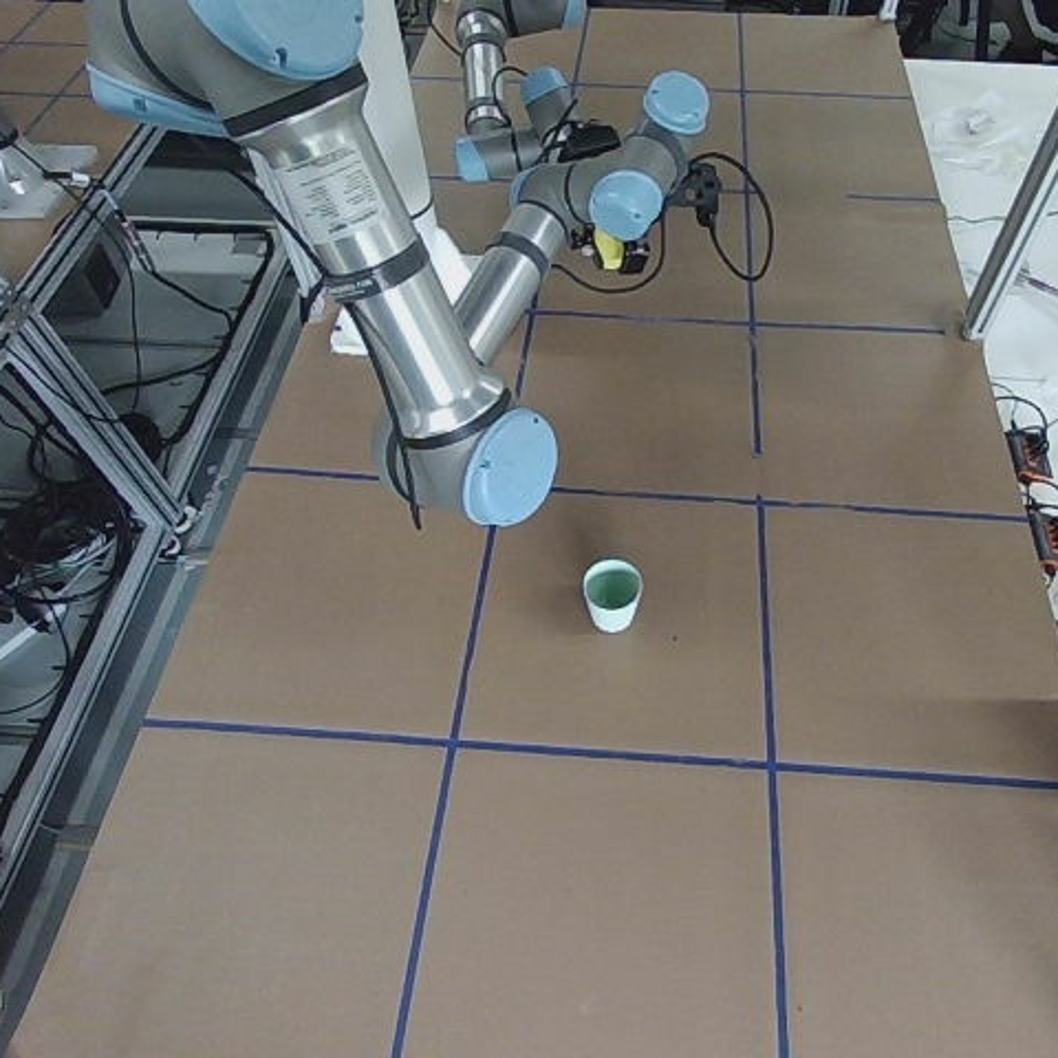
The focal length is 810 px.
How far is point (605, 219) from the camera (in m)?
0.948
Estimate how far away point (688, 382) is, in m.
1.380
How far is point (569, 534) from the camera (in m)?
1.200
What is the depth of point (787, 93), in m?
1.940
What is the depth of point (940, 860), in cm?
94.4
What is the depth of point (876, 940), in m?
0.897
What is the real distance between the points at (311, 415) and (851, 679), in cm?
93.4
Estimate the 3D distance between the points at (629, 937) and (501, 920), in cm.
14.4
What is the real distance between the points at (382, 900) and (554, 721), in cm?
28.1
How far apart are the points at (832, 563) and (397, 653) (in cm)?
62.4
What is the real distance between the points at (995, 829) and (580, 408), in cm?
83.7
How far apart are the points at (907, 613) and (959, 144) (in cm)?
138.5
